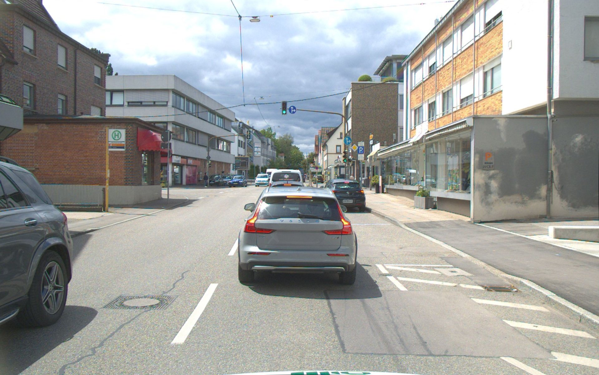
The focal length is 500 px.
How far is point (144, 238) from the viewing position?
1375 centimetres

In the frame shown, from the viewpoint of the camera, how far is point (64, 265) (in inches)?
228

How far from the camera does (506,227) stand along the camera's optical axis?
49.9 ft

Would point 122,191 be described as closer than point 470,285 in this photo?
No

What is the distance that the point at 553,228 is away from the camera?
1317 centimetres

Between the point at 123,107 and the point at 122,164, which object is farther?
the point at 123,107

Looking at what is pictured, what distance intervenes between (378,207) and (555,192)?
8551 mm

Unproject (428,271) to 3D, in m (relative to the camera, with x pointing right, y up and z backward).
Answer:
(2.29, -1.53, -9.34)

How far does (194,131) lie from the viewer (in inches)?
2700

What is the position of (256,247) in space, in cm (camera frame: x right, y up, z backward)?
(-69, -86, -721)

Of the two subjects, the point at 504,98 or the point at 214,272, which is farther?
the point at 504,98

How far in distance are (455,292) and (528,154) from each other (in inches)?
434

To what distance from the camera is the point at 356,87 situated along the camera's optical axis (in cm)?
5480

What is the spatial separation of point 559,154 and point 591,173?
1.24m

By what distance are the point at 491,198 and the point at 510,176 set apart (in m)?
0.91

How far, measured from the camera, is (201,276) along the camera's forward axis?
332 inches

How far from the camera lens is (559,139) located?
16.8 meters

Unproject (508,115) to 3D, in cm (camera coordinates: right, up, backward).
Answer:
(839, 271, -2072)

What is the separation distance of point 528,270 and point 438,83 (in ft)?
75.8

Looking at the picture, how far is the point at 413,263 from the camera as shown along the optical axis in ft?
33.1

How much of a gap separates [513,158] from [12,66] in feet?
81.2

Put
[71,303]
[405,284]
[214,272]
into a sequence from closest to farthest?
[71,303], [405,284], [214,272]

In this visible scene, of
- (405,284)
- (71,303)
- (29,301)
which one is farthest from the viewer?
(405,284)
